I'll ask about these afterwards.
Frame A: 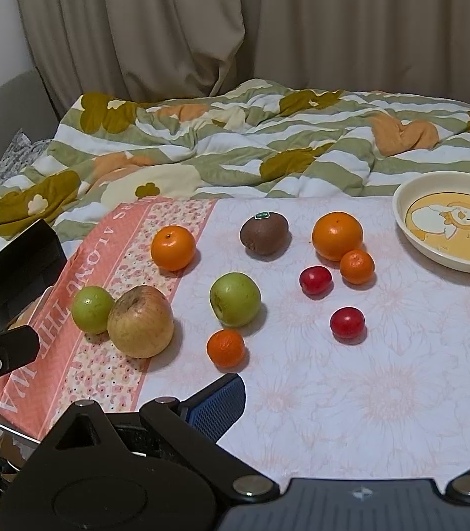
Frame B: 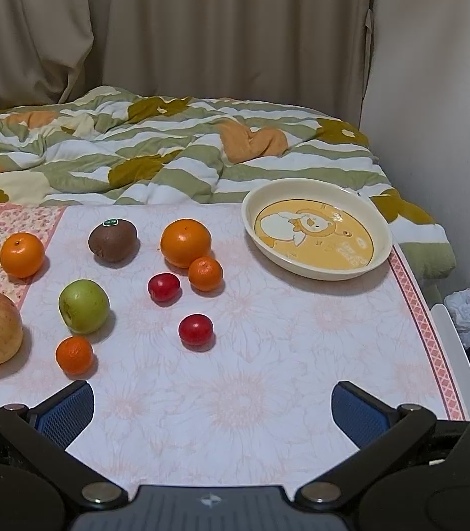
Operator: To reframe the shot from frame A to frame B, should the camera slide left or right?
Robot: right
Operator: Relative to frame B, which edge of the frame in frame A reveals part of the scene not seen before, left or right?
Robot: left
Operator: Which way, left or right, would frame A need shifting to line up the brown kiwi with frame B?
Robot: left
